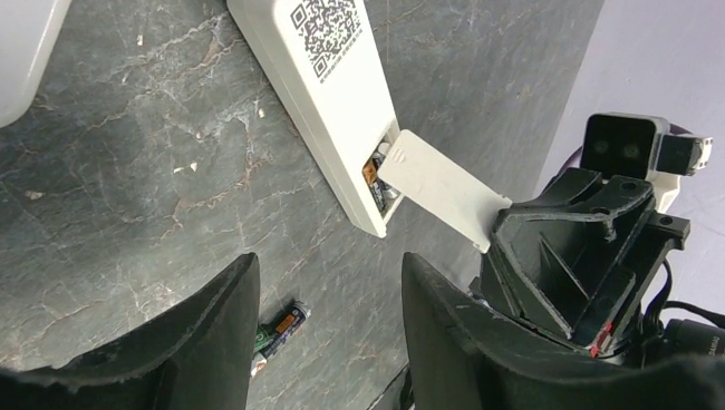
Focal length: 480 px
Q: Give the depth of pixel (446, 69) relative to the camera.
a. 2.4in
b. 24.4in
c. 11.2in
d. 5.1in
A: c
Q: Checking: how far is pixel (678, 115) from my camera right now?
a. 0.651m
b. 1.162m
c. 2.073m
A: a
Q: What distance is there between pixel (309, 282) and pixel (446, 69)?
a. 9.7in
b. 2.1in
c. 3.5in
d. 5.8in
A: d
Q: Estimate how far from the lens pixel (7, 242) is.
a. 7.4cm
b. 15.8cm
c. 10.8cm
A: c
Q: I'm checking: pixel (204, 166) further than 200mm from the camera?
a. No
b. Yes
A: a
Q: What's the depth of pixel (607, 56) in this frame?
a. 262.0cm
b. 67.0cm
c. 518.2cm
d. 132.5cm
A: b
